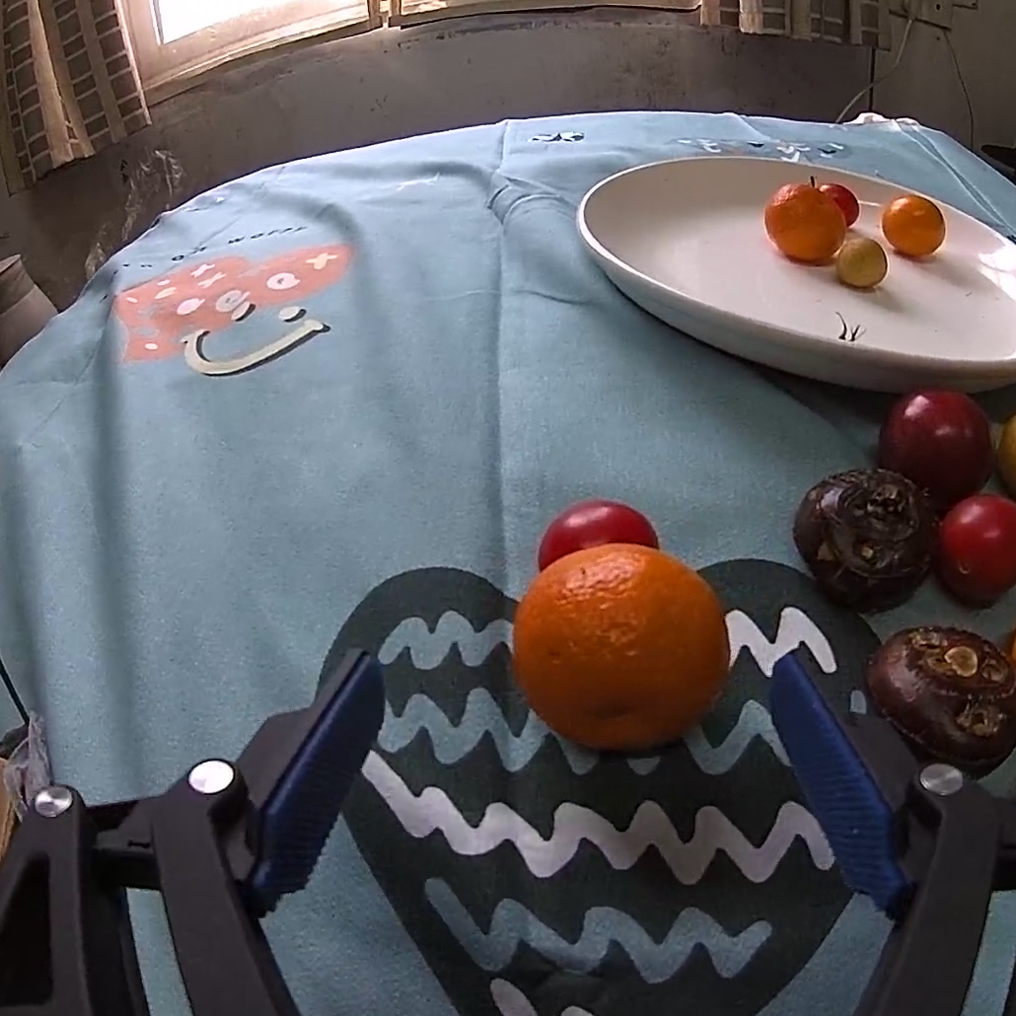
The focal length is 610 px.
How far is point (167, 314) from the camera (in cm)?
27.1
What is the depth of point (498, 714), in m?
0.136
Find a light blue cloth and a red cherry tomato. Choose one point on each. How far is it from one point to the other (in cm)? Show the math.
Light blue cloth: at (161, 539), depth ≈ 16.8 cm
Red cherry tomato: at (588, 525), depth ≈ 15.0 cm
Gap across the image ≈ 14.2 cm
Depth gap = 16.8 - 15.0 = 1.8 cm
Total distance = √(gap across the image² + depth gap²) = √(14.2² + 1.8²) = 14.3 cm
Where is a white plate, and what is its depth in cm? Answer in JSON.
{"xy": [978, 316], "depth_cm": 25.6}
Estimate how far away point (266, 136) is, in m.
0.868
